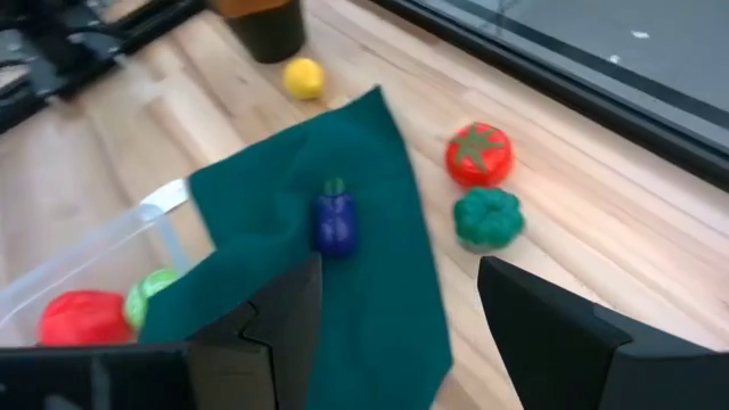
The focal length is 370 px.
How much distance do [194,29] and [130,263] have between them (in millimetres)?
398

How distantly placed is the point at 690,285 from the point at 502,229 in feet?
0.453

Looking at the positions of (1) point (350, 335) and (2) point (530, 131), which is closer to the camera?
(1) point (350, 335)

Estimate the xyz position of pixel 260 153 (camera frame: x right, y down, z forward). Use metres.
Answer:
(-0.107, -0.059, 0.393)

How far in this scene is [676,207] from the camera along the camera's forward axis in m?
0.285

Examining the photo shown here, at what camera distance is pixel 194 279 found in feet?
0.723

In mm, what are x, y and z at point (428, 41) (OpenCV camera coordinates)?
(80, -199, 440)

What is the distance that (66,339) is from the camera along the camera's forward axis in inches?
10.72

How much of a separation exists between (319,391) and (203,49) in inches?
18.96

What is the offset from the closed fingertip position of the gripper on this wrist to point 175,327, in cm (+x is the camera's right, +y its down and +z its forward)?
(-11.0, 4.5, 9.0)

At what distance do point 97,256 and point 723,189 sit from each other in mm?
502

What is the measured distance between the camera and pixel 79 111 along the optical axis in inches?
19.99

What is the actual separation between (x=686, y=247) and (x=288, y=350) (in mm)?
321

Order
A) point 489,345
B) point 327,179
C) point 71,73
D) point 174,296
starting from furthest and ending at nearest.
1. point 71,73
2. point 327,179
3. point 489,345
4. point 174,296

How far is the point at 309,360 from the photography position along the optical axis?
8.8 centimetres

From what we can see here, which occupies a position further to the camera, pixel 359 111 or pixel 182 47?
pixel 182 47

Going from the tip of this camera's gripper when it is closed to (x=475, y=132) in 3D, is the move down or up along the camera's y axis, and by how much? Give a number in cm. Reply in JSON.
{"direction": "up", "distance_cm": 8.0}

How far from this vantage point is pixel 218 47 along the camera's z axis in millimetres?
519

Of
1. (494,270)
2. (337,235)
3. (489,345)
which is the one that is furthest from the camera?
(337,235)

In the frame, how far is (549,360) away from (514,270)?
0.081 feet

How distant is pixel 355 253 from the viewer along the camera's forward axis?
31.1cm

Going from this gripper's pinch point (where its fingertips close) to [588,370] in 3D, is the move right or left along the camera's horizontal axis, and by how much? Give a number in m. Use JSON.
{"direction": "right", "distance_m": 0.030}

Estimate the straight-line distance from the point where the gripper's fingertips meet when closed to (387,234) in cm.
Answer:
20.6

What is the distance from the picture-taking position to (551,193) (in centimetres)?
31.1

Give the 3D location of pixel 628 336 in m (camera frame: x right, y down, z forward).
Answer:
(0.046, 0.022, 0.063)

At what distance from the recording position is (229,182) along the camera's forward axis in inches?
15.03
